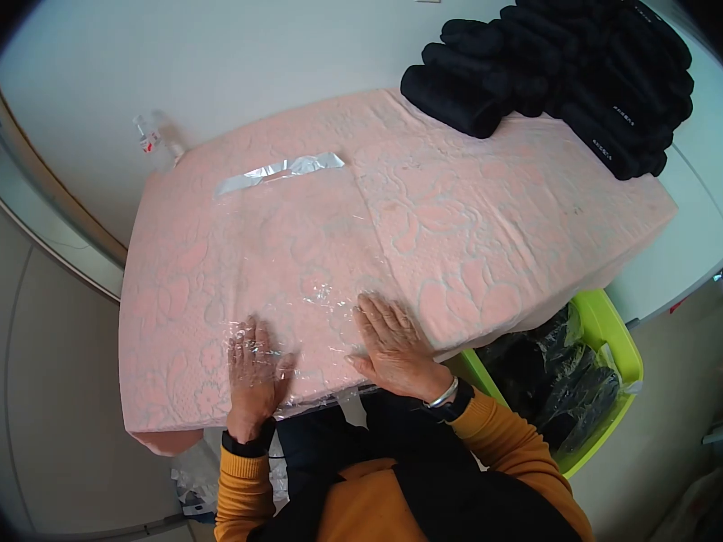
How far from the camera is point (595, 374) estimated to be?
0.566m

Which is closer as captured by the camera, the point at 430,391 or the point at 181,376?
the point at 430,391

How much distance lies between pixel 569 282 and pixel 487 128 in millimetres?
421

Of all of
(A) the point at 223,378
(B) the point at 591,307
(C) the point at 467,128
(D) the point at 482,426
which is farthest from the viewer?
(B) the point at 591,307

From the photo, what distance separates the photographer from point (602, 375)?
1.803 feet

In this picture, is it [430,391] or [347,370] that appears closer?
[430,391]

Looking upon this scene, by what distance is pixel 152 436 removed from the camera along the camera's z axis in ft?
1.143

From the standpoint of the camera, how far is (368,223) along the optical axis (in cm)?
49.7

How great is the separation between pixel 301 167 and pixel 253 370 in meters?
0.410

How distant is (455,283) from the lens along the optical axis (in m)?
0.429

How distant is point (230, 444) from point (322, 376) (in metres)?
0.171

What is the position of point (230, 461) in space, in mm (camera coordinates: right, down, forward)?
(-180, 259, 283)

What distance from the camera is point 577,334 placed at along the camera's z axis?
0.665 meters

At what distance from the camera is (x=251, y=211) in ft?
1.662

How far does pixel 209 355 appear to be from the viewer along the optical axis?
0.396 m

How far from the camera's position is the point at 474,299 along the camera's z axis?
413mm

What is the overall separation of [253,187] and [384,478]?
1.801ft

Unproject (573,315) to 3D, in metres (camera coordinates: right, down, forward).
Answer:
(0.669, 0.130, 0.675)

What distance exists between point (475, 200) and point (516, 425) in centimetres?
41.2

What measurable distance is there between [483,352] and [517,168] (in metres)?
0.469

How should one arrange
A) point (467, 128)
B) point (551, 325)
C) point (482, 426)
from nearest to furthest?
point (482, 426) → point (467, 128) → point (551, 325)

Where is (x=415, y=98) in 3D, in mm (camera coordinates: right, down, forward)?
(147, -477, 648)

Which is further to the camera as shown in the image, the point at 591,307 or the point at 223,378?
the point at 591,307
